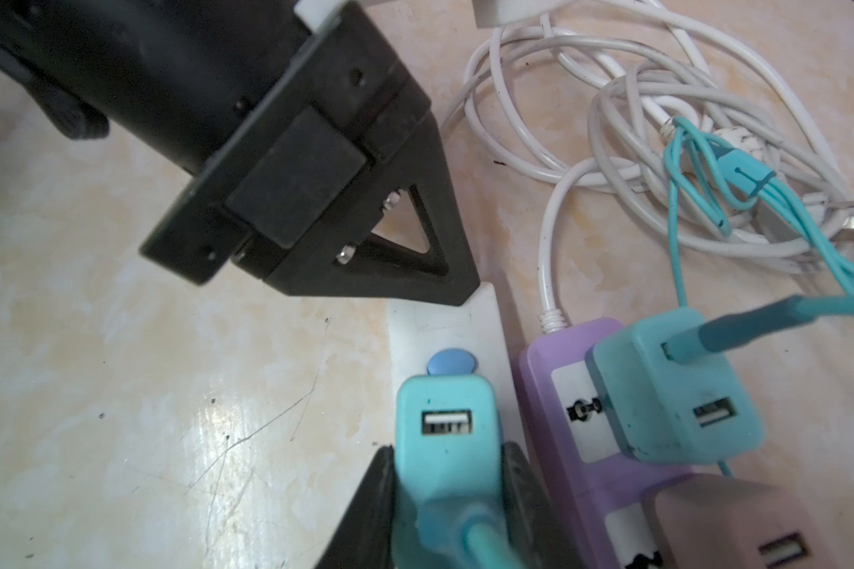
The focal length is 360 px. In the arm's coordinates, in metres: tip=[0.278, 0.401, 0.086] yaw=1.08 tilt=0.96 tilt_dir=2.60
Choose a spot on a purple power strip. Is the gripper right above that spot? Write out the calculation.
Purple power strip: pixel (592, 489)
Where the gripper would land: (444, 463)
Gap right in the image: about 0.058 m
Gap up in the image: about -0.009 m
Image right, in the arm's axes = (cos(yaw), sin(yaw)) = (cos(1.08), sin(1.08)) = (0.471, 0.882)
Image up, in the arm's axes = (-sin(yaw), cos(yaw)) = (-0.882, 0.471)
Move = gap right * image right + gap up * image up = 0.058 * (0.471, 0.882) + (-0.009) * (-0.882, 0.471) = (0.035, 0.047) m
Goal = tip + move = (0.278, 0.401) + (0.035, 0.047) = (0.313, 0.448) m
Length of the move = sqrt(0.035^2 + 0.047^2) = 0.059 m
Lined up (within 0.02 m)? 0.059 >= 0.02, so no
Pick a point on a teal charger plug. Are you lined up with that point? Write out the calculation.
Teal charger plug: pixel (681, 413)
Where the gripper would land: (444, 463)
Gap right in the image: about 0.068 m
Gap up in the image: about 0.010 m
Image right, in the arm's axes = (cos(yaw), sin(yaw)) = (cos(1.08), sin(1.08)) = (0.471, 0.882)
Image up, in the arm's axes = (-sin(yaw), cos(yaw)) = (-0.882, 0.471)
Move = gap right * image right + gap up * image up = 0.068 * (0.471, 0.882) + 0.010 * (-0.882, 0.471) = (0.023, 0.065) m
Goal = tip + move = (0.278, 0.401) + (0.023, 0.065) = (0.301, 0.466) m
Length of the move = sqrt(0.023^2 + 0.065^2) = 0.069 m
Lined up (within 0.02 m)? 0.069 >= 0.02, so no
